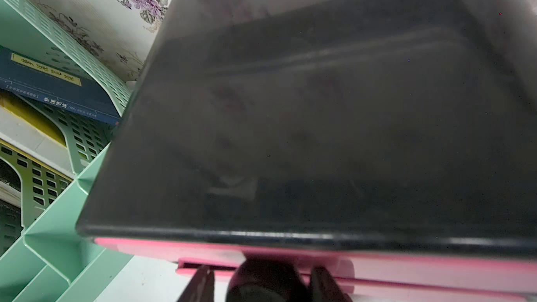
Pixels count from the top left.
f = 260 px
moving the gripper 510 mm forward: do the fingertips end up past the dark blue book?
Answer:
yes
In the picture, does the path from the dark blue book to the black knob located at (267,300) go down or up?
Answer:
down
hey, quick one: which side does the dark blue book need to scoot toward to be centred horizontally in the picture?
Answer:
right
